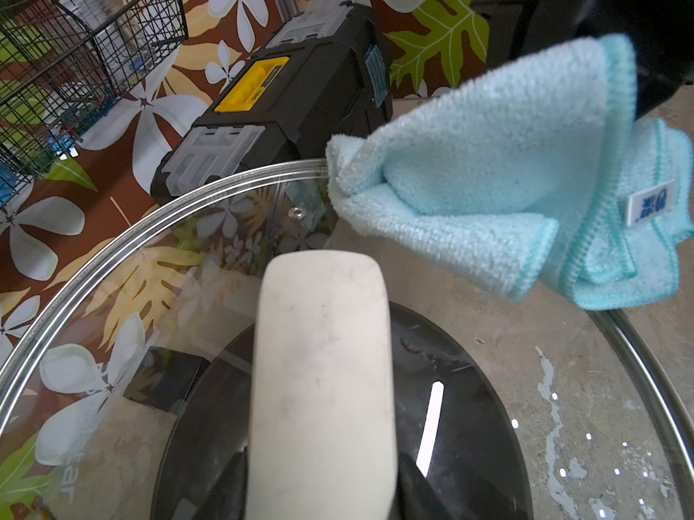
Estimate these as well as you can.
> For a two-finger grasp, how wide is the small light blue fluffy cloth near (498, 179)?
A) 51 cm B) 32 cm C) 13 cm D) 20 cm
C
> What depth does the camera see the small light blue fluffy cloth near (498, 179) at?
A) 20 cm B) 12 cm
B
